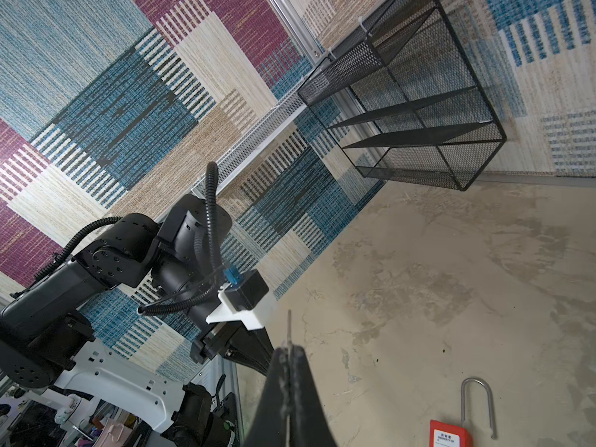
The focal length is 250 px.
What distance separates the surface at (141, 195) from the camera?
approx. 66.2 centimeters
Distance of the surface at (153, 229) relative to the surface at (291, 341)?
approx. 41.9 centimeters
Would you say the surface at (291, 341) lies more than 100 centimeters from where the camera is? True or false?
false
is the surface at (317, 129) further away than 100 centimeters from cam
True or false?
false
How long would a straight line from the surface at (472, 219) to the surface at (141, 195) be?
approx. 78.0 centimeters
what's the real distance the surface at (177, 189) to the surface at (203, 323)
approx. 49.3 centimeters
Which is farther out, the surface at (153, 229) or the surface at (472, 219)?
the surface at (472, 219)
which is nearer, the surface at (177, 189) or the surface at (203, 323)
the surface at (203, 323)
